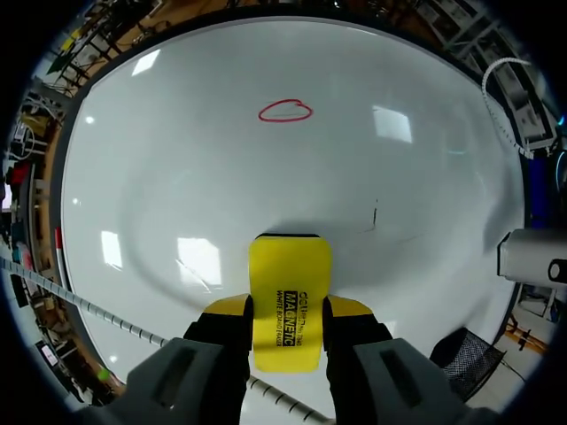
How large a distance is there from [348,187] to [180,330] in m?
0.20

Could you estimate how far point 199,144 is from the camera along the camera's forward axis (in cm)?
13.0

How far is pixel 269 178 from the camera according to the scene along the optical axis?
13.1 cm

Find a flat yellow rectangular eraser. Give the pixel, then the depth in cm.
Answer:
[290,266], 9.6 cm

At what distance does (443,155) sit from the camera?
132 mm

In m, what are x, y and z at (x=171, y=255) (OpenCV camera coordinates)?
(-0.098, 0.032, 0.132)

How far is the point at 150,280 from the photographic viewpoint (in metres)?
0.13

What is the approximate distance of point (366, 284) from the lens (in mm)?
134

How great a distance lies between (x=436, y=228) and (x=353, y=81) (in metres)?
0.16

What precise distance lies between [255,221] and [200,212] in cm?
4.4

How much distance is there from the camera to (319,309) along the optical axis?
0.10m

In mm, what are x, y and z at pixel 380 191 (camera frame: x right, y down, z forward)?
(72, -19, 132)

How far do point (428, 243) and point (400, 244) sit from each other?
34mm

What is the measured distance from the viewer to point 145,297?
13.2 cm

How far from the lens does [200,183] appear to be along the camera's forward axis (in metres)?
0.13
